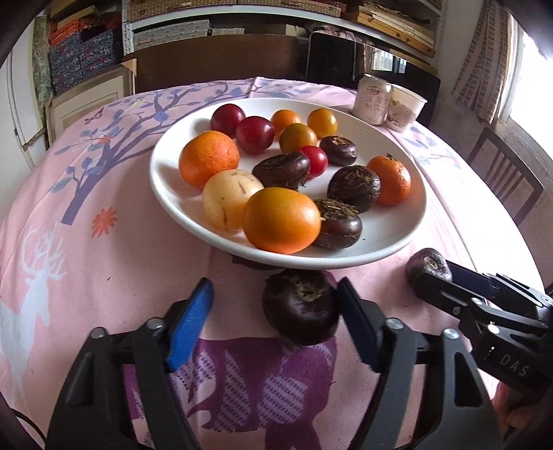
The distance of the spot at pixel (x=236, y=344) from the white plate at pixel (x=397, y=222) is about 5.7 inches.
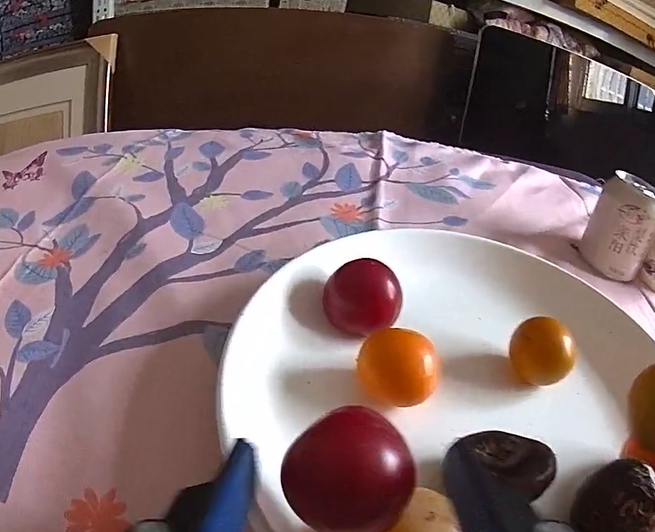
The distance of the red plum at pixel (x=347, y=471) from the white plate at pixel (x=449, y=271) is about 7.8 inches.
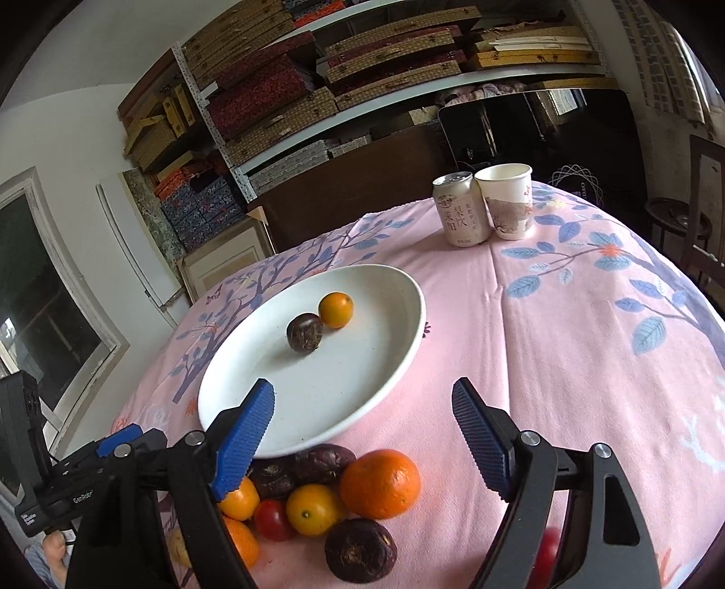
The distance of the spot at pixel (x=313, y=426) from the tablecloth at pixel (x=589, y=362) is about 8.4 inches.
